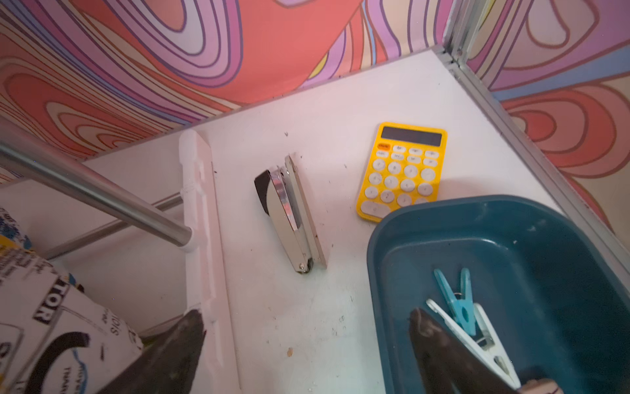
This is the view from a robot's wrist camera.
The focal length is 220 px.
To guard the calculator against a sideways collision with the stapler, on which side of the calculator should a bumper go, right or left?

Left.

Splitting the image with a vertical line between the stapler and the calculator, is the stapler in the left or right part?

Left.

